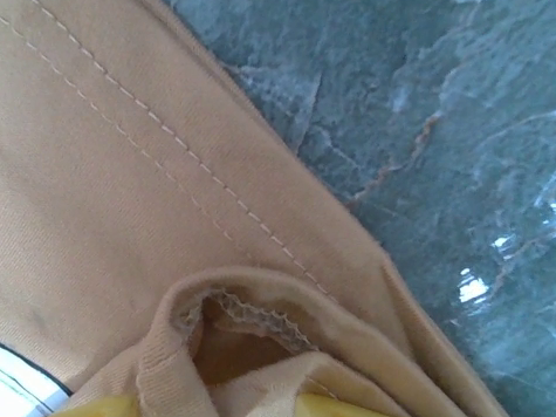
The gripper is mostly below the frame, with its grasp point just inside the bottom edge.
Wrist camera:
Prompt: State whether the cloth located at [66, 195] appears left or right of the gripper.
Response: left

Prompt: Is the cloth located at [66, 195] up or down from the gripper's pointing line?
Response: up

